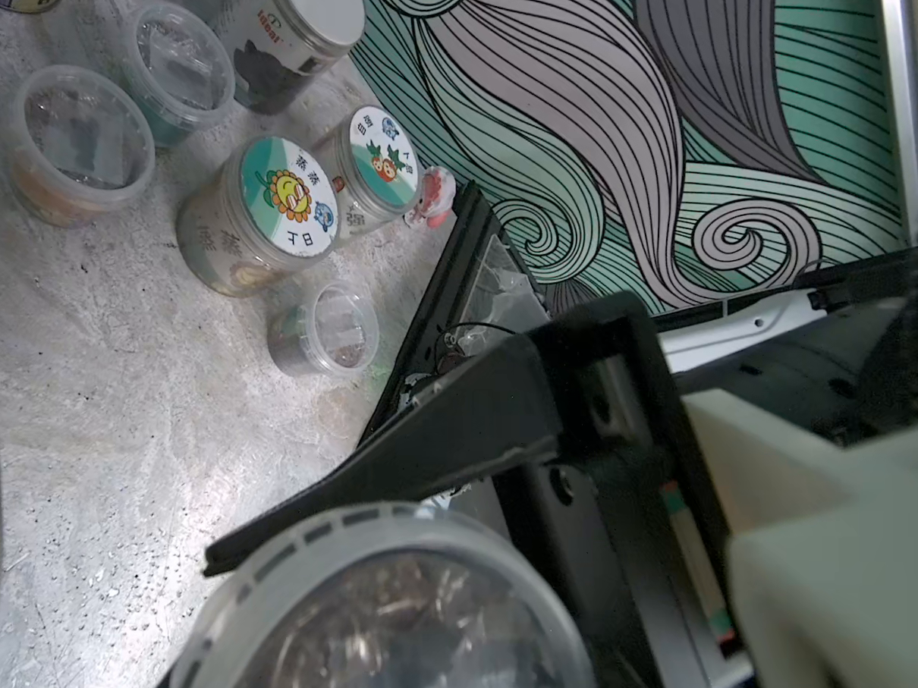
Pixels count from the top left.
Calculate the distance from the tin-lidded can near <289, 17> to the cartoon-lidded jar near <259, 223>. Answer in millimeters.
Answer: approximately 146 millimeters
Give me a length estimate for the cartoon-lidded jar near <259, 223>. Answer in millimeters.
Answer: approximately 112 millimeters
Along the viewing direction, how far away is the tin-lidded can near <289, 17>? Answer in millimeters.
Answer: approximately 348 millimeters
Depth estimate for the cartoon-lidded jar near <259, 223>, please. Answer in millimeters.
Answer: approximately 312 millimeters
